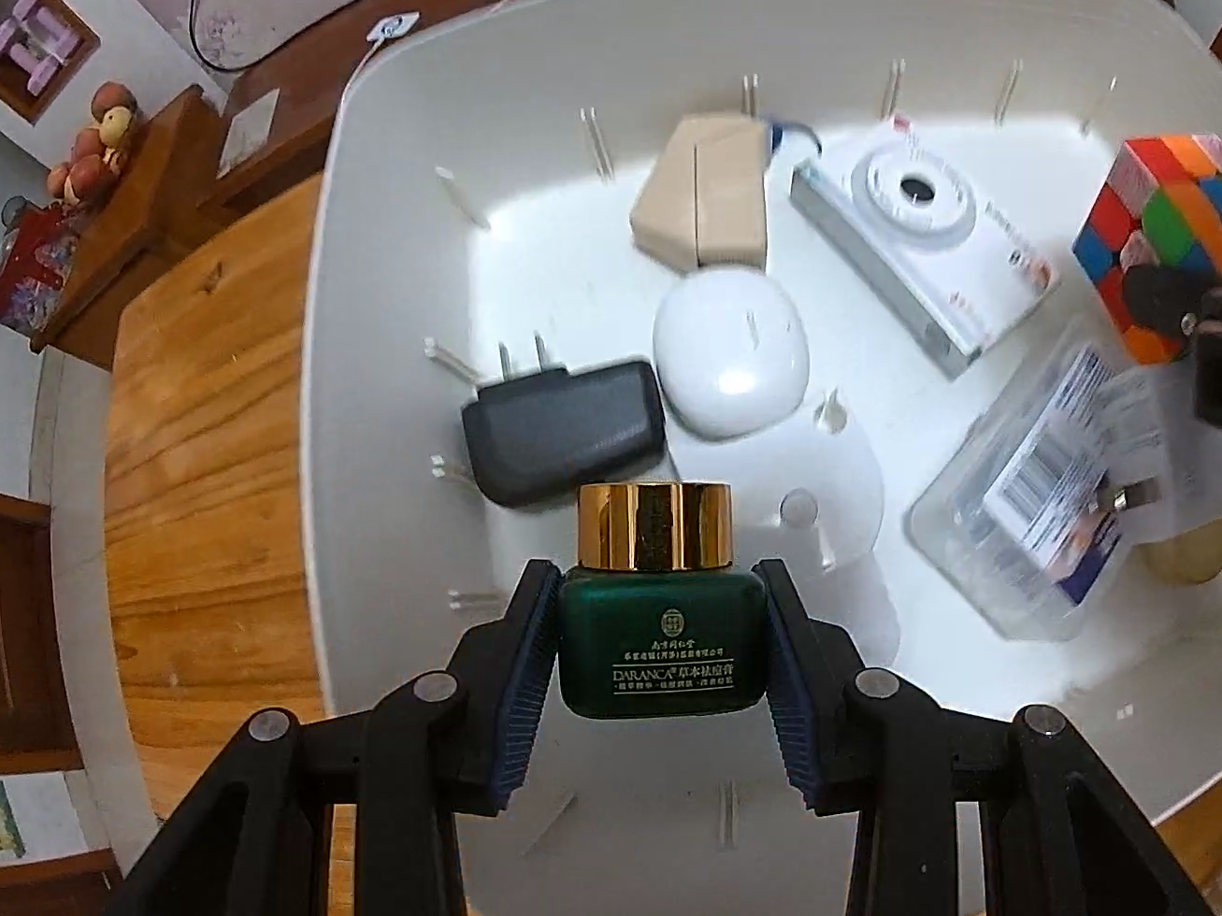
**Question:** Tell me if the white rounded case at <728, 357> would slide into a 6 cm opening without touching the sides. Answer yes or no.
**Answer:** Yes

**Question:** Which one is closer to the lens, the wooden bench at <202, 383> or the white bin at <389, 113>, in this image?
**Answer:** The white bin

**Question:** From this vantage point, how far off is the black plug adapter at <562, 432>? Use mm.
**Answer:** 159 mm

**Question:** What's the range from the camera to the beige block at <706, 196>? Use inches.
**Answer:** 7 in

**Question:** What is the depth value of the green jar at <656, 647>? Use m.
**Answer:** 0.09 m

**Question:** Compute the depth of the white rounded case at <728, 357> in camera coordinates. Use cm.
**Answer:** 16 cm

